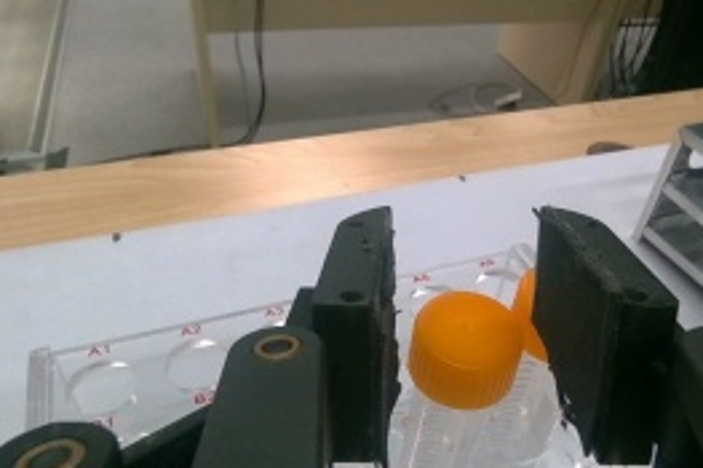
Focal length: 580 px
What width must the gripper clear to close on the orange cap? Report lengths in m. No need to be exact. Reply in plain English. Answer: I'd put it at 0.02 m.
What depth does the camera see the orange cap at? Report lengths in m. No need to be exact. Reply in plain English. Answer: Approximately 0.10 m.
